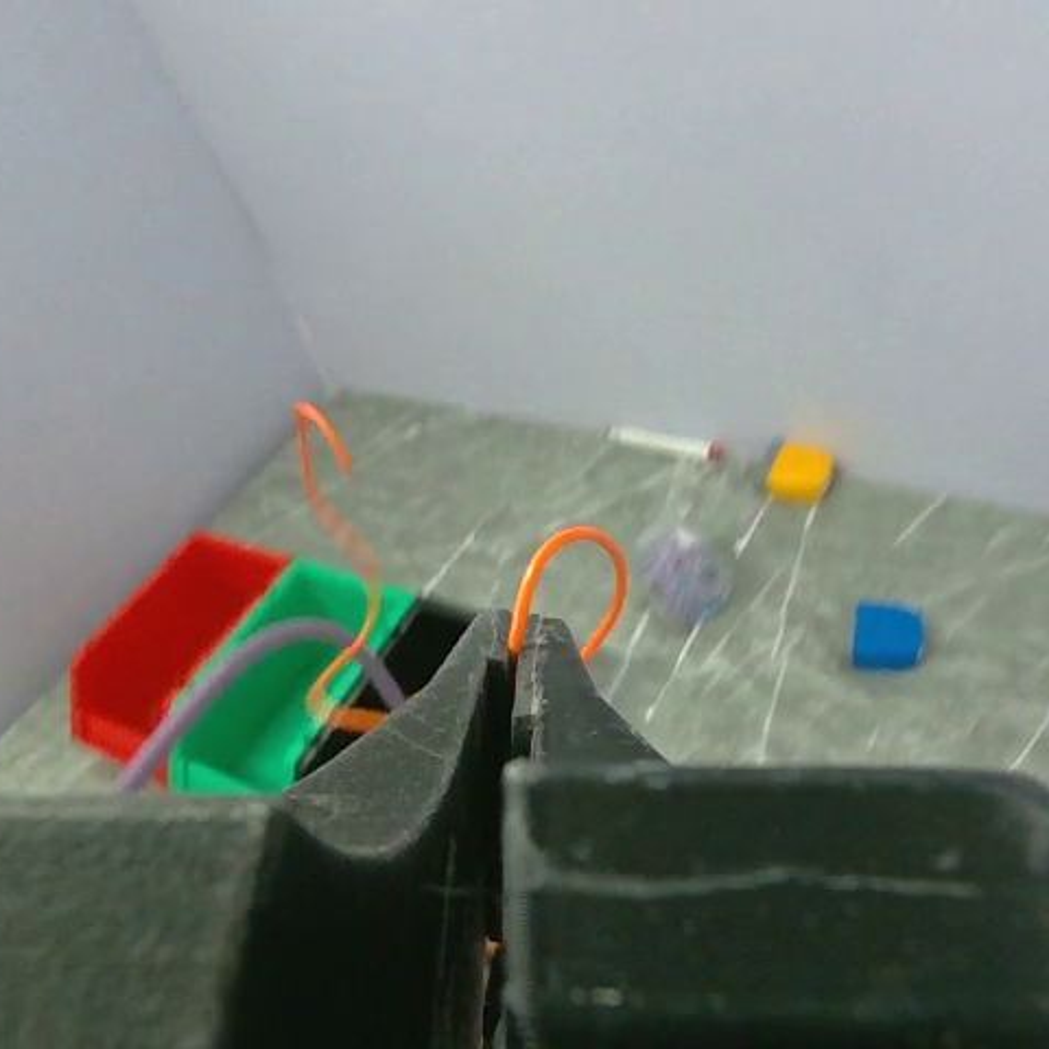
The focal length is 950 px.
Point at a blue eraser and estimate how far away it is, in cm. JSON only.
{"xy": [888, 623], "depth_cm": 61.0}
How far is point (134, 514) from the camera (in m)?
0.875
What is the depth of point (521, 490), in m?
0.828
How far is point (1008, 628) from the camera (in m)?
0.610
